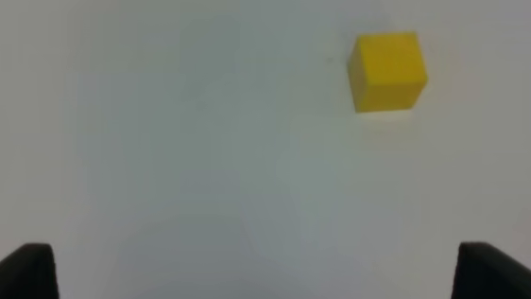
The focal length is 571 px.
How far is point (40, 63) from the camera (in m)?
0.389
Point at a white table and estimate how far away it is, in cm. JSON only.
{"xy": [174, 128], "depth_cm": 36.8}
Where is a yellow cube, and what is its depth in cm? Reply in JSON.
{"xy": [387, 71], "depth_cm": 35.4}
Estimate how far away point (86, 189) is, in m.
0.344
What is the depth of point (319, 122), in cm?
37.5
